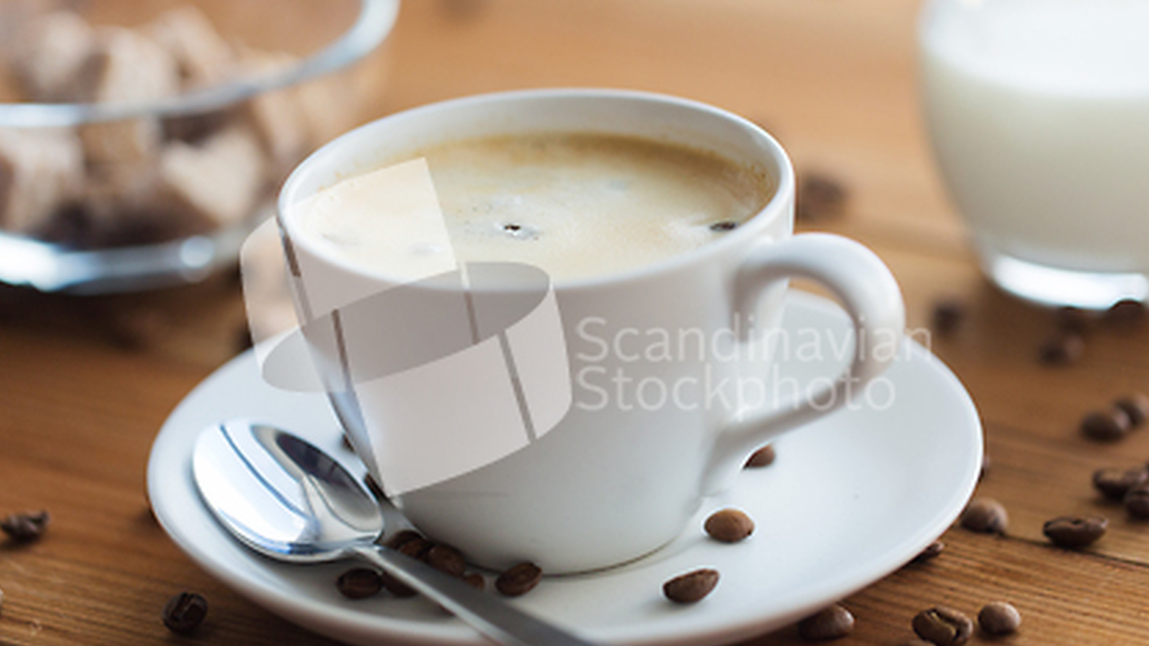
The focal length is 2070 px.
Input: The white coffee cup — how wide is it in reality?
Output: 82 millimeters
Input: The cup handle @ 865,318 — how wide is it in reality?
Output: 28 millimeters
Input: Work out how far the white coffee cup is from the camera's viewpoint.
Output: 344 millimeters
